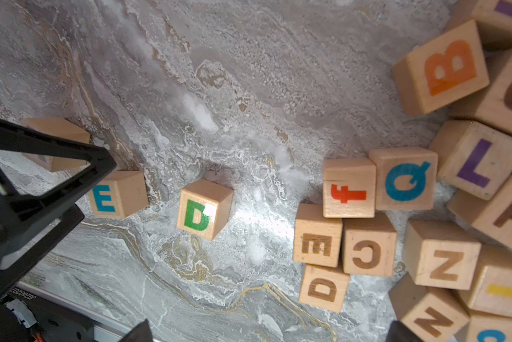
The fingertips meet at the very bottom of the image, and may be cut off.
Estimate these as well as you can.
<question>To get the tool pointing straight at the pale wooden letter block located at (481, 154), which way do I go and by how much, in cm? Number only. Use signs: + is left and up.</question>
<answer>[-11, 5]</answer>
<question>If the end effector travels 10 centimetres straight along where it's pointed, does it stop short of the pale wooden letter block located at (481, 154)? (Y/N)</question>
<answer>N</answer>
